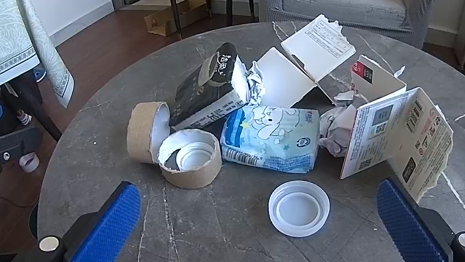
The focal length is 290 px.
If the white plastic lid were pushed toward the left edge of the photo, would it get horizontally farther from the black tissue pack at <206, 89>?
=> no
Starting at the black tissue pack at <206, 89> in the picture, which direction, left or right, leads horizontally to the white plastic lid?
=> right
